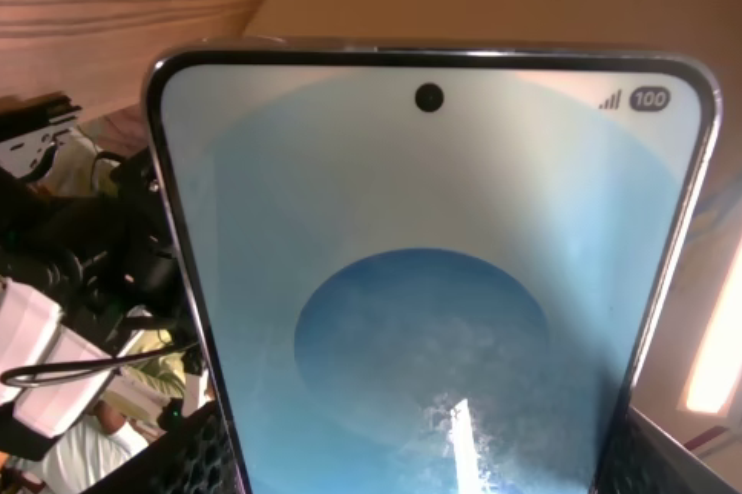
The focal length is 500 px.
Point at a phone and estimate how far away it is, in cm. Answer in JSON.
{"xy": [428, 198], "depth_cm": 6.7}
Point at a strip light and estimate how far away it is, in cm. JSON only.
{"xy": [728, 339], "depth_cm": 181.1}
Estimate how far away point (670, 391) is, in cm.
233.7
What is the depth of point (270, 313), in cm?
7.5
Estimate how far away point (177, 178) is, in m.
0.066
